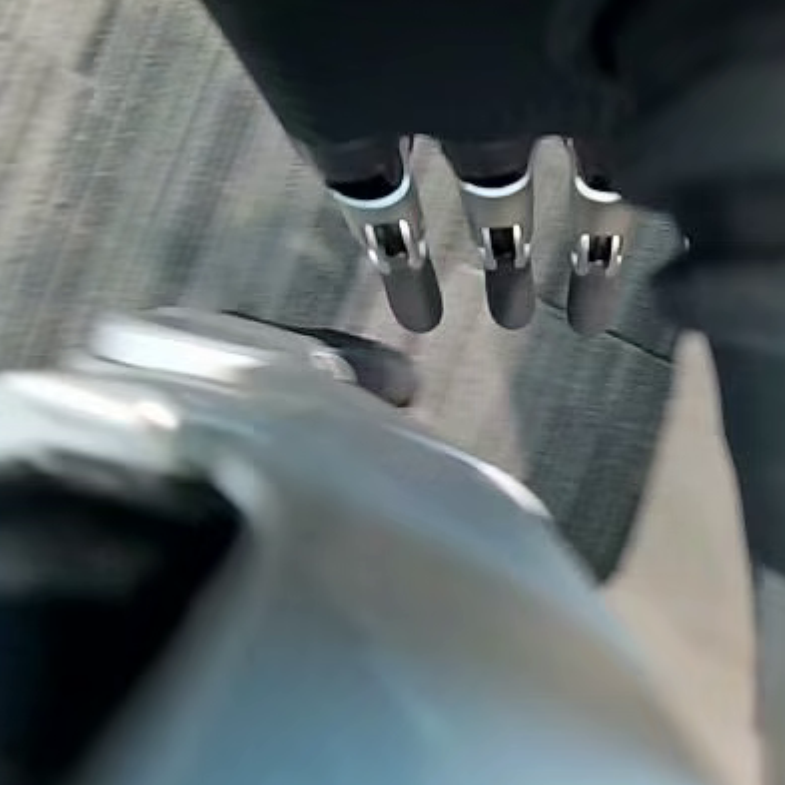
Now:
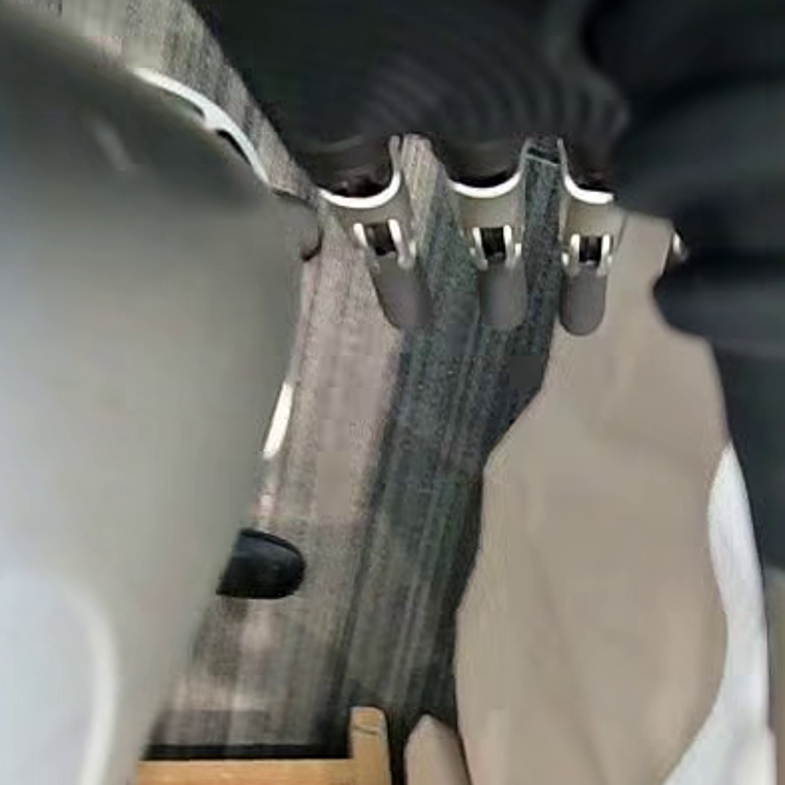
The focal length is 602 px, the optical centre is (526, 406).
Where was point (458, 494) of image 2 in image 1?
hidden
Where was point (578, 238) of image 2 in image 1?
on the gripper
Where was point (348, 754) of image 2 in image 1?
out of view
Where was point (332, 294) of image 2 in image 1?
hidden
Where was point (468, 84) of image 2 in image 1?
on the gripper
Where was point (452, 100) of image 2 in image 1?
on the gripper
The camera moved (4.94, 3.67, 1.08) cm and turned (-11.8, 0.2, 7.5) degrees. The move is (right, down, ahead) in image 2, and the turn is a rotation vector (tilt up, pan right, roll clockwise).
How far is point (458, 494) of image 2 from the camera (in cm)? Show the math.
Match in image 1: hidden, so can't triangulate
Estimated depth ≈ 75.1 cm
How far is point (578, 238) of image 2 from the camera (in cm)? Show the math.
Match in image 1: it moves with the camera, so can't triangulate
Estimated depth ≈ 14.4 cm
